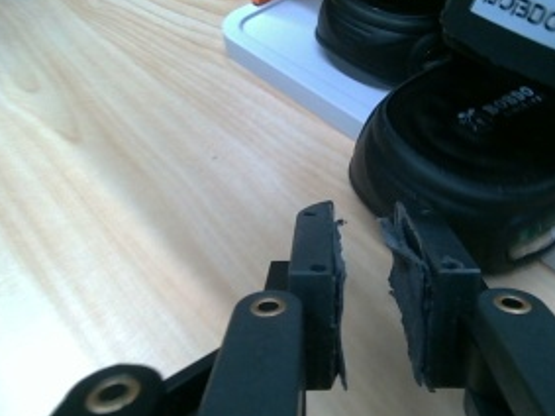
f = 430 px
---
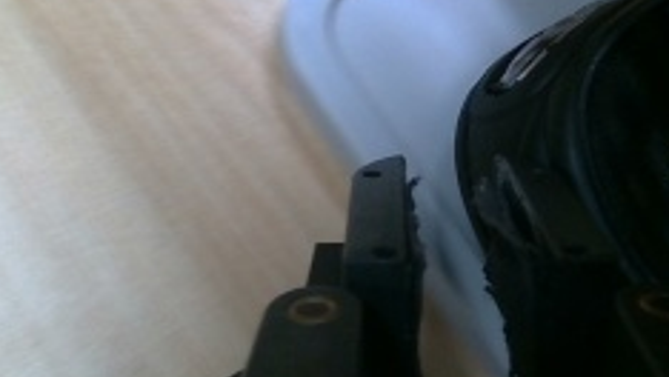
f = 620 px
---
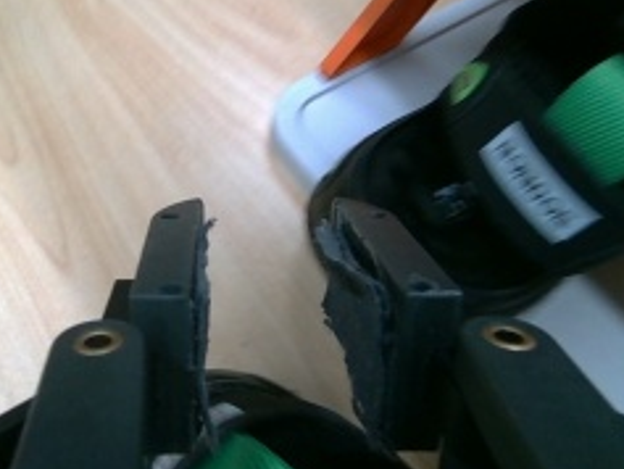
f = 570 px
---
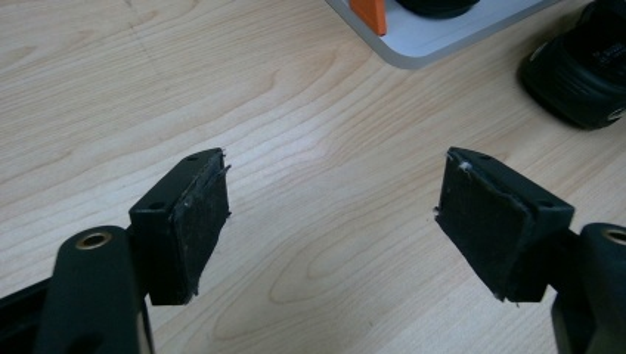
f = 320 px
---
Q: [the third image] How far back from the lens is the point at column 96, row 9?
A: 0.236 m.
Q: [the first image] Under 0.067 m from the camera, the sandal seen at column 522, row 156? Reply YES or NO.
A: NO.
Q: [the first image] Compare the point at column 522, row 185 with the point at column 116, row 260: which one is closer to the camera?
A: The point at column 522, row 185.
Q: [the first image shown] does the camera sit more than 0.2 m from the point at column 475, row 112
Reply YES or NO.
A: NO.
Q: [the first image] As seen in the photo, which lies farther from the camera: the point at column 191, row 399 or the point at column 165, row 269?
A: The point at column 165, row 269.
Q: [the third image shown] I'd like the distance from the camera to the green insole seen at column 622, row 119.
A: 0.125 m.
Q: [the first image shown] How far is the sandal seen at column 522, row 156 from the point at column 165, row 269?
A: 0.124 m.
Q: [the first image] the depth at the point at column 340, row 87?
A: 0.195 m.
